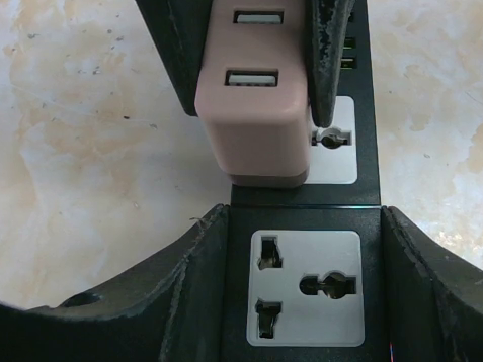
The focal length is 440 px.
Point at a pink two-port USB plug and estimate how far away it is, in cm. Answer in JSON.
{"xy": [255, 111], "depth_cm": 9.8}
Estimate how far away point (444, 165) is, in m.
0.183
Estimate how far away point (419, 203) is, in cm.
17.6
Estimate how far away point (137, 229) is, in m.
0.170
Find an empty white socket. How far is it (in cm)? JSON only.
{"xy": [305, 286], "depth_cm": 13.1}
